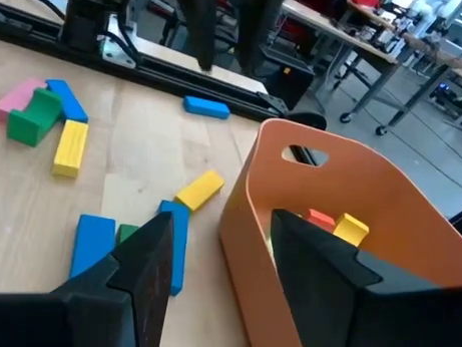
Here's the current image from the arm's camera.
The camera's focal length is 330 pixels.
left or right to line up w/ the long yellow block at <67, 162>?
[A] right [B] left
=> B
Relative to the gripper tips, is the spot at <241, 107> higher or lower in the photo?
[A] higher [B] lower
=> A
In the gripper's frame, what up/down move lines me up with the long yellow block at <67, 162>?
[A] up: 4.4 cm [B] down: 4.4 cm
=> B
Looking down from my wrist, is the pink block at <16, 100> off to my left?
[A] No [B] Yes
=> B
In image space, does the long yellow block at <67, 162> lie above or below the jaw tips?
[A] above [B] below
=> A
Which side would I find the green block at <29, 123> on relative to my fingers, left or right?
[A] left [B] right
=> A
